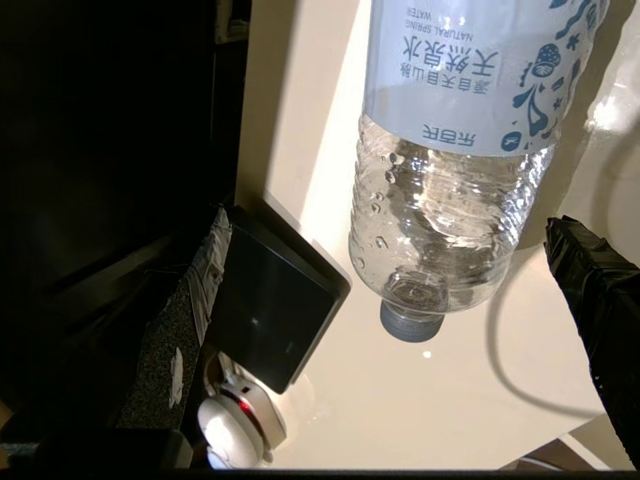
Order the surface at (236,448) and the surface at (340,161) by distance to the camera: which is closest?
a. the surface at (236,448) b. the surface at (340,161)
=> b. the surface at (340,161)
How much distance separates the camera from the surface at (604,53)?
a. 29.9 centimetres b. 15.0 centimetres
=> b. 15.0 centimetres
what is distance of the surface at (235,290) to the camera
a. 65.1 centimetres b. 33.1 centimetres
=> b. 33.1 centimetres
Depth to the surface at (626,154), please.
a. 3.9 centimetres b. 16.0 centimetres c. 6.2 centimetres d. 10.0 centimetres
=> b. 16.0 centimetres
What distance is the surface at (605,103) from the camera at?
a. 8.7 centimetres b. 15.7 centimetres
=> b. 15.7 centimetres
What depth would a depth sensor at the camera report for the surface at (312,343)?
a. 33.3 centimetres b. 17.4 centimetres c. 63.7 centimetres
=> a. 33.3 centimetres
